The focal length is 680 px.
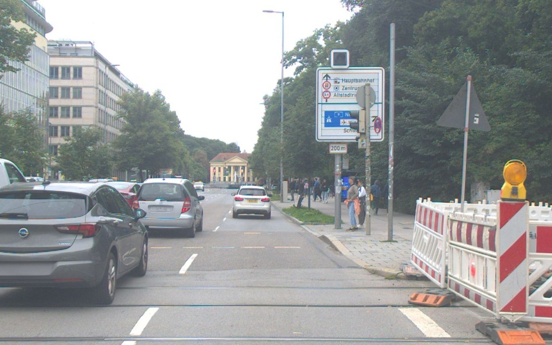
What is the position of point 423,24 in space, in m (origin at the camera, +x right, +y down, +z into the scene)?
(6.70, -6.42, 31.18)

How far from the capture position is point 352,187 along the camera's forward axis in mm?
22981

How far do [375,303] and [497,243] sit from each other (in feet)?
6.43

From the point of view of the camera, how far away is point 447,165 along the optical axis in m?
27.4

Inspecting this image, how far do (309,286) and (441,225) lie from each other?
6.78ft

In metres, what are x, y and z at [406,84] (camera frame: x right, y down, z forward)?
(5.84, -3.75, 30.75)

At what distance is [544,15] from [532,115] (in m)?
5.60

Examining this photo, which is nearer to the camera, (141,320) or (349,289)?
(141,320)

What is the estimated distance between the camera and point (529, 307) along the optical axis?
6.53m

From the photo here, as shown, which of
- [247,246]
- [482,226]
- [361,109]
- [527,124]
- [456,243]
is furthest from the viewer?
[527,124]

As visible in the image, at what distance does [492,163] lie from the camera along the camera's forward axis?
84.5 feet

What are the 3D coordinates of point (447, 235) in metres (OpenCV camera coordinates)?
(2.22, 0.77, 8.86)

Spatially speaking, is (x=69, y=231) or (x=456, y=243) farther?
(x=456, y=243)

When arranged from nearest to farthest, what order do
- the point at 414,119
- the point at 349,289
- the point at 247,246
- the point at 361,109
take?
the point at 349,289
the point at 247,246
the point at 361,109
the point at 414,119

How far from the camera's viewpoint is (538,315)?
6671mm

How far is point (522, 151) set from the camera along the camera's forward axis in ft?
83.4

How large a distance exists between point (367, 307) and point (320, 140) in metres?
15.5

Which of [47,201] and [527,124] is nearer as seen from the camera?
[47,201]

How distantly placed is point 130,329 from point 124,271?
235 cm

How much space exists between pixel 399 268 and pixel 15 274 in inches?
240

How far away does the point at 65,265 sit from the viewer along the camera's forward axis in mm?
7311

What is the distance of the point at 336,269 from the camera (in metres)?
11.5

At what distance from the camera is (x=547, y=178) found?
24.6 m
